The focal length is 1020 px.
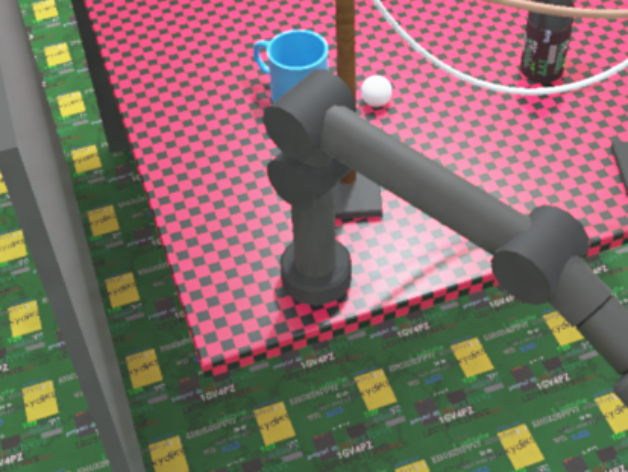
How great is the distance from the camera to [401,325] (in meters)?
2.062

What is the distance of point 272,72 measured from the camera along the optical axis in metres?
1.396

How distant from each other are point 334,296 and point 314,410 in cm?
77.9

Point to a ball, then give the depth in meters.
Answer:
(376, 91), 1.405 meters

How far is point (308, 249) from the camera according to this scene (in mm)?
1165

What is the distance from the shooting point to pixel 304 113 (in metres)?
0.991

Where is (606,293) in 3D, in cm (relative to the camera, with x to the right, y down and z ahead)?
(26.9, 5.3, 94.1)

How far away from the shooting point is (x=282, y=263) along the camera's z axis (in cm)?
121.9

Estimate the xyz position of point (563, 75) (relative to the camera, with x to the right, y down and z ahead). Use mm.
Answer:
(364, -234, 1467)

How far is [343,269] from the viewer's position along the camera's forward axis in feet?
3.969

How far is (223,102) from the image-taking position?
1.453 metres

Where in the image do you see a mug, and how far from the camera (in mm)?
[293, 55], 1450 mm

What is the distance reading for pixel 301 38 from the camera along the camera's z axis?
1.427m

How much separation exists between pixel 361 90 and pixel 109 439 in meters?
0.579

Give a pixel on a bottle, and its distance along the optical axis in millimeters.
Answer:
(548, 32), 1385 millimeters
